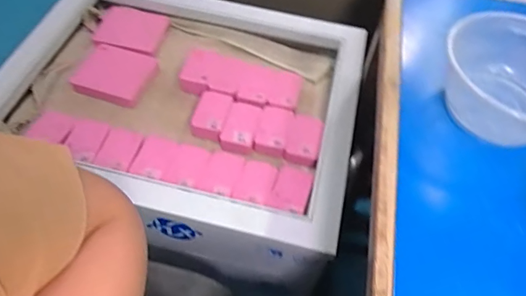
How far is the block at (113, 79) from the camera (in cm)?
64.8
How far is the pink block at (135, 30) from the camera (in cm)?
70.5
